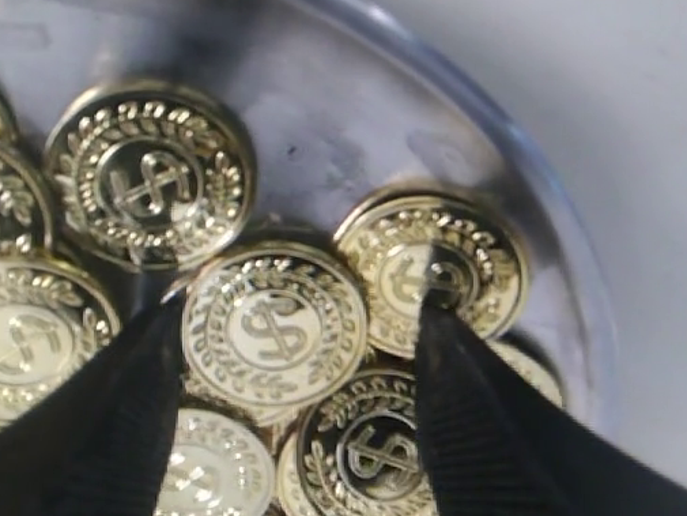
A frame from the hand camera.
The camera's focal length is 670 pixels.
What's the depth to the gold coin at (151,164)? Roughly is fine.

Roughly 11 centimeters from the viewpoint.

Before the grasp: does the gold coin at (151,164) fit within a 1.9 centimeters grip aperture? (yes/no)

No.

